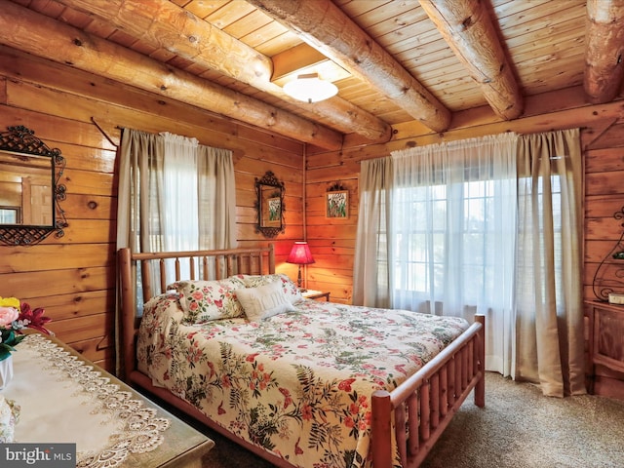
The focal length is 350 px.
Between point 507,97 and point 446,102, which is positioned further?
point 446,102

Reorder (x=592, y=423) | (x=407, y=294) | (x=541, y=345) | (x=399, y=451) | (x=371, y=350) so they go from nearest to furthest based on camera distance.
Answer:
(x=399, y=451) → (x=371, y=350) → (x=592, y=423) → (x=541, y=345) → (x=407, y=294)

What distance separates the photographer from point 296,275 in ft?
13.7

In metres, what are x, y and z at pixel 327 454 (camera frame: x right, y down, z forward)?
(0.06, 0.92, 1.45)

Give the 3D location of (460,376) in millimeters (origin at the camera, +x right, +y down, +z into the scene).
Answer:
(900, 864, 2090)

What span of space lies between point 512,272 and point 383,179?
4.95 feet

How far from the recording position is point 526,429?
2211 mm

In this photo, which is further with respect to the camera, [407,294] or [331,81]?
[407,294]

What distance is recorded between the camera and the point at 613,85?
7.81ft

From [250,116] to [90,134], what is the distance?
1.23 metres

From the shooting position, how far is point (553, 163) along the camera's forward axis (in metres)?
2.83

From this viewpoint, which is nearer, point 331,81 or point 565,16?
point 565,16

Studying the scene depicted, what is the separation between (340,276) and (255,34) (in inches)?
107

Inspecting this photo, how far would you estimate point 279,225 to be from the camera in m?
3.95

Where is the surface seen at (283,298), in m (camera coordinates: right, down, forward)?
(-0.23, 0.52, 2.78)

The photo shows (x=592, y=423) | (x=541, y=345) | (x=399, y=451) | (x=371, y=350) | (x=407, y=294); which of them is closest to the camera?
(x=399, y=451)

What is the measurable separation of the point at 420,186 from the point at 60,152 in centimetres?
299

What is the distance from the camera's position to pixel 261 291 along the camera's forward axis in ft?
8.75

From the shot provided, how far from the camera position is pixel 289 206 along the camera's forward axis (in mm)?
4109

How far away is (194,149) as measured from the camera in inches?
119

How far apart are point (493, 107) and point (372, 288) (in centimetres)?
201

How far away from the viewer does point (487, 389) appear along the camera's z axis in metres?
2.76

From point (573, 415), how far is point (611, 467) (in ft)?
1.86
